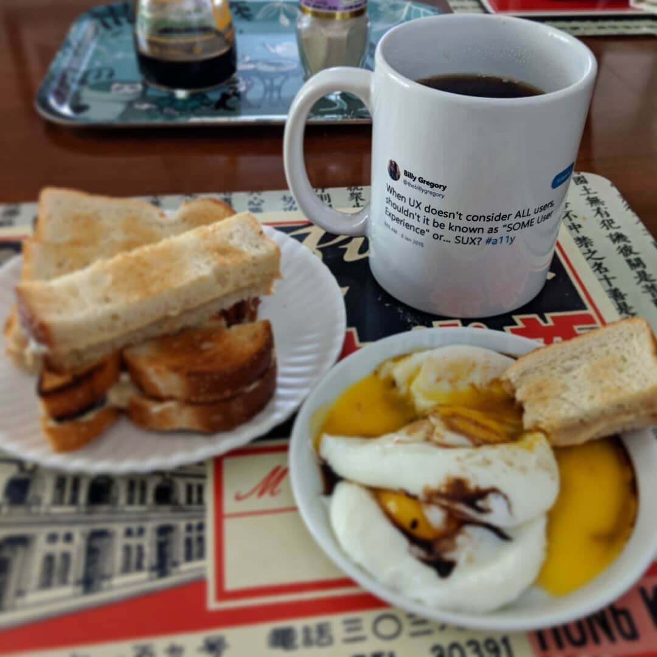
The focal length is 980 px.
**Give an estimate of the overall length of the egg white near (451,463). (Unit: inches) Reply in plain English.**
Approximately 3.0 in.

**I'm curious how long the toasted sandwich near (148,292) is. (Unit: inches) Reply in plain English.**
I'd say 3.5 in.

**will need to grip the toasted sandwich near (148,292), how wide is it
(Unit: inches) Reply in plain English.**
Approximately 1.2 in.

**Which one is more in the foreground, the toasted sandwich near (148,292) or the mug handle? Reply in plain English.**
Pretty sure it's the toasted sandwich.

**Calculate the distance from the egg white near (451,463) to the toasted sandwich near (148,292). (Unit: inches) Reply in plain English.**
~4.5 in

**Compute the norm of the vector from the white ceramic mug near (460,159) to the mug handle near (296,146). (Unit: inches) Reply in plain English.**
Best guess: 3.0 in.

